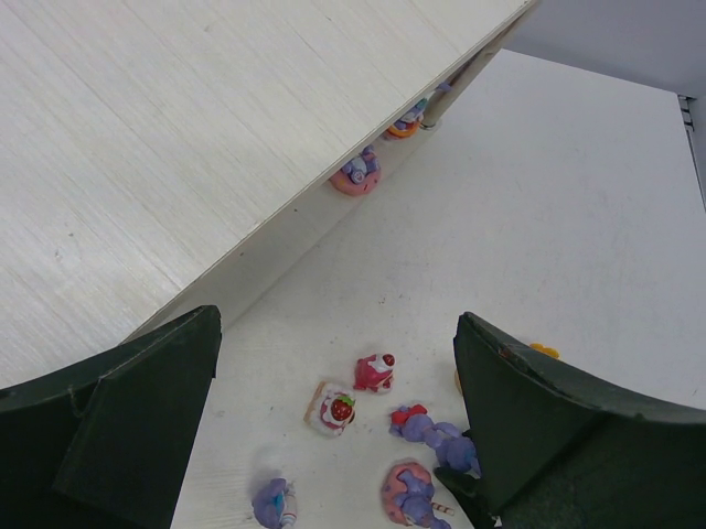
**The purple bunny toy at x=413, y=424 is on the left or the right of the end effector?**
The answer is right.

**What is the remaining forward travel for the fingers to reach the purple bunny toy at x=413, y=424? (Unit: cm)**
Something like 8.3cm.

